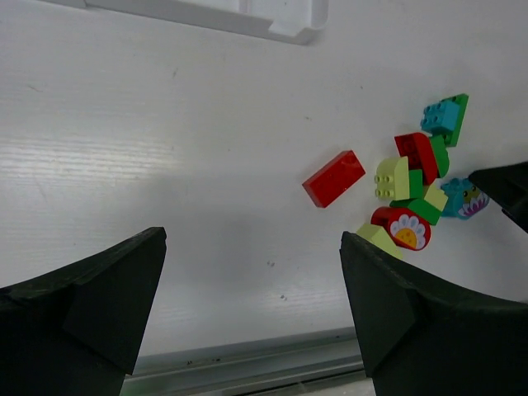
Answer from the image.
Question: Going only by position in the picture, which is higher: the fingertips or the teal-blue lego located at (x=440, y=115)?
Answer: the teal-blue lego located at (x=440, y=115)

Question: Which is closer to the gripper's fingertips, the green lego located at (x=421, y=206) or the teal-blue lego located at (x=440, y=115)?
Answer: green lego

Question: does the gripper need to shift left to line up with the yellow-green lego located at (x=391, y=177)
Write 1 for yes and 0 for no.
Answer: 0

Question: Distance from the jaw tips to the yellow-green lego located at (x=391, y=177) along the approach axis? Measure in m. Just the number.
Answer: 0.164

